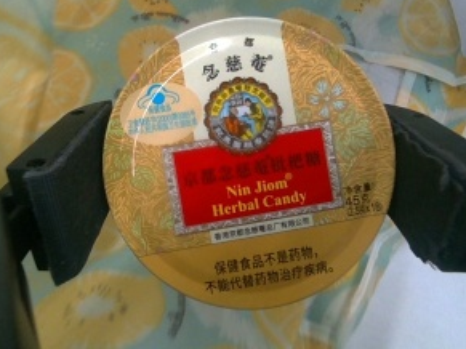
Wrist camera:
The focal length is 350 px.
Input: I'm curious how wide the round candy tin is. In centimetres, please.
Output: 6.5cm
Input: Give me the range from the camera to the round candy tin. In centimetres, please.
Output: 7.8cm
